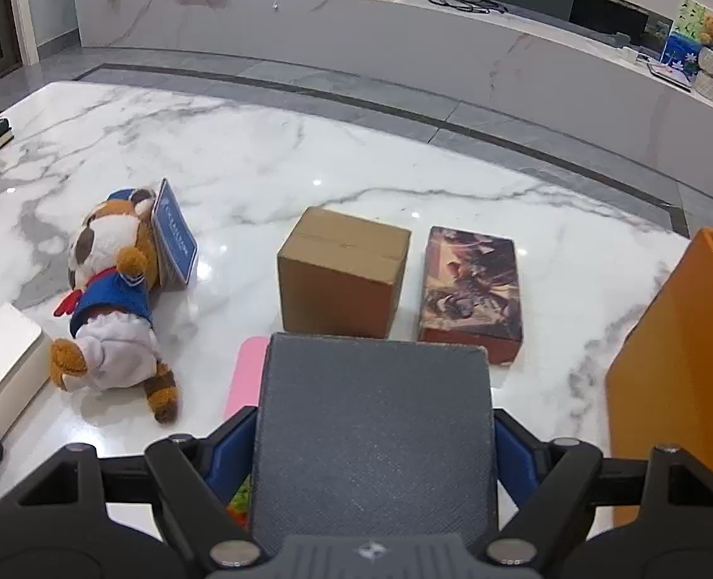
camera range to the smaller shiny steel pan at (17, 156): smaller shiny steel pan not found
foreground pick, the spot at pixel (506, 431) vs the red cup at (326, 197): no red cup in view
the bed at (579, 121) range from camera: can't see any bed
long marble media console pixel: (445, 51)
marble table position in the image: (270, 165)
